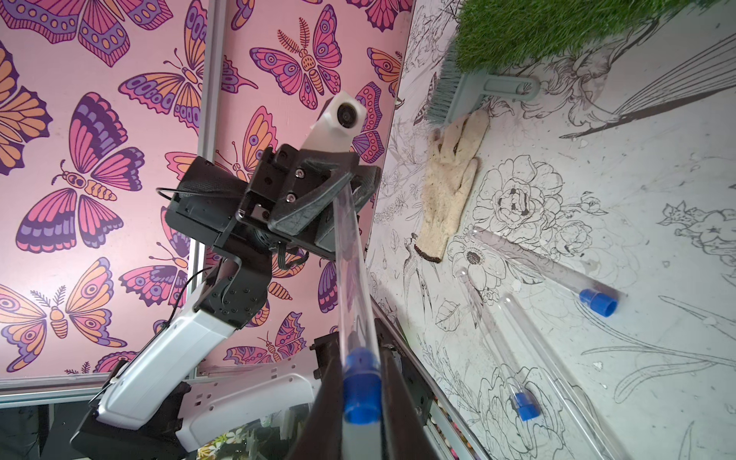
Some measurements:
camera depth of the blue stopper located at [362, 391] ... 7.7 cm
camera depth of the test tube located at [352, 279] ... 10.9 cm
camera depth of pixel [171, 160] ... 55.6 cm
